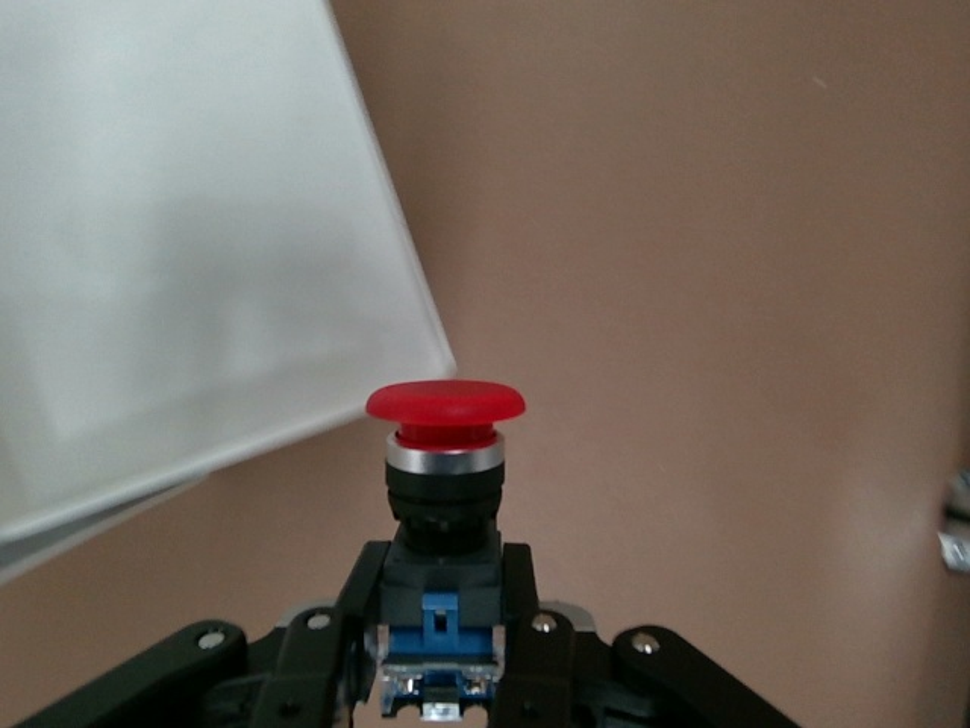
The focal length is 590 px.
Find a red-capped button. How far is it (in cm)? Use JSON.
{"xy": [443, 413], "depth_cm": 13.7}
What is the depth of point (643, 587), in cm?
44.2
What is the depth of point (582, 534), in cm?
43.9
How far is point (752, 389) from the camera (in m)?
0.45
